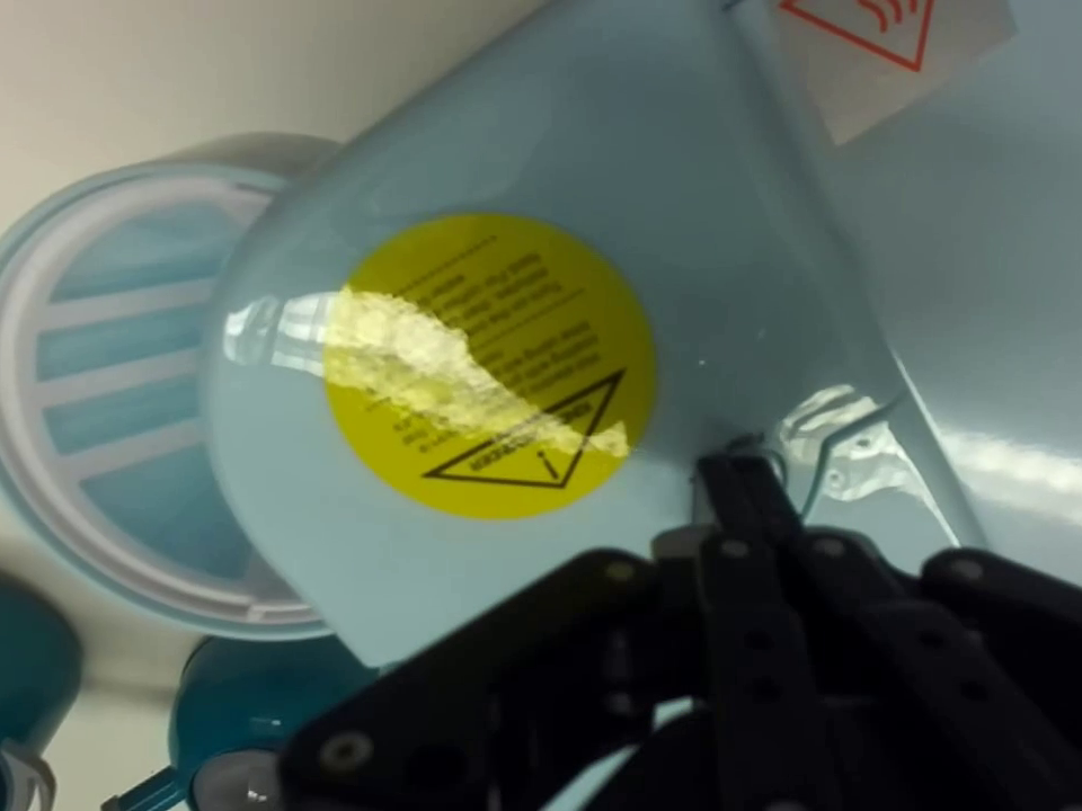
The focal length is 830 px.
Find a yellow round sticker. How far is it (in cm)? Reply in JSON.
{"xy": [489, 362], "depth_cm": 16.0}
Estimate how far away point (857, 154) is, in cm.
15.0
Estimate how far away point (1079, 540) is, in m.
0.189
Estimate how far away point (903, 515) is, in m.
0.179
